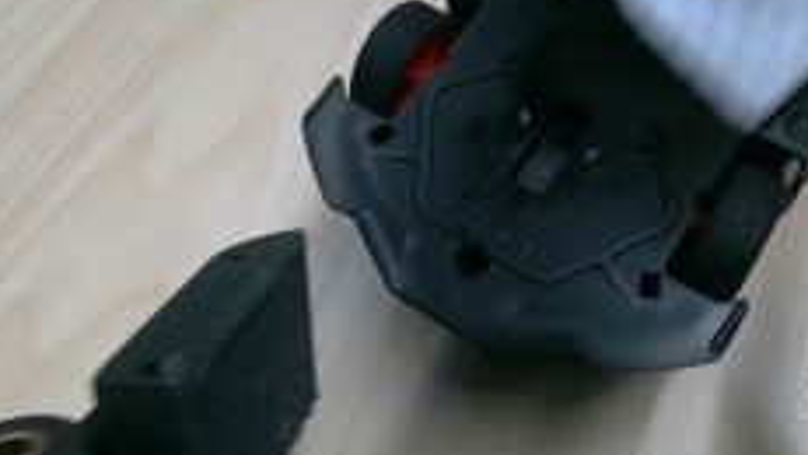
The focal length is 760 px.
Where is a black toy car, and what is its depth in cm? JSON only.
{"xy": [561, 201], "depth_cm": 9.6}
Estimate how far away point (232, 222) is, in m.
0.139
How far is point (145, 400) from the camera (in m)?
0.061
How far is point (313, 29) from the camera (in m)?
0.164
